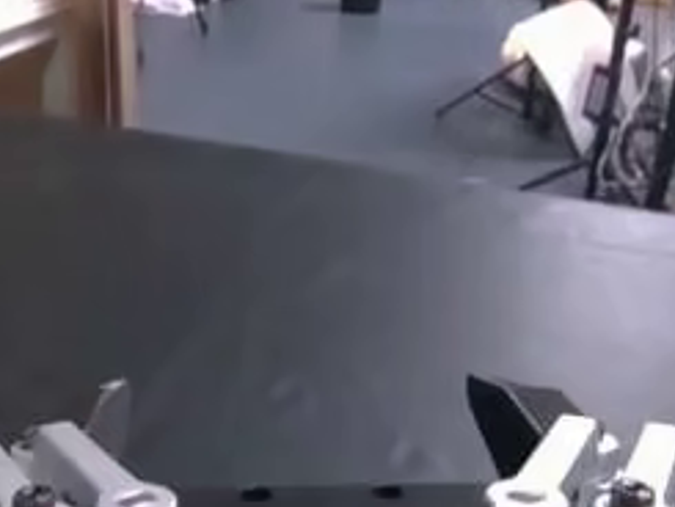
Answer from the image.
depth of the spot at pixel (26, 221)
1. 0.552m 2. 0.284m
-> 1
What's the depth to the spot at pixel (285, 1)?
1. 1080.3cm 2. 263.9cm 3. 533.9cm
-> 3
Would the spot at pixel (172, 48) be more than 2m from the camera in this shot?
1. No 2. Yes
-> 2
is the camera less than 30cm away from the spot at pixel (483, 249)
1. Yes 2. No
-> 2
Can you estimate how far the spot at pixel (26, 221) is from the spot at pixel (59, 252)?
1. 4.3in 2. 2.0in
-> 2
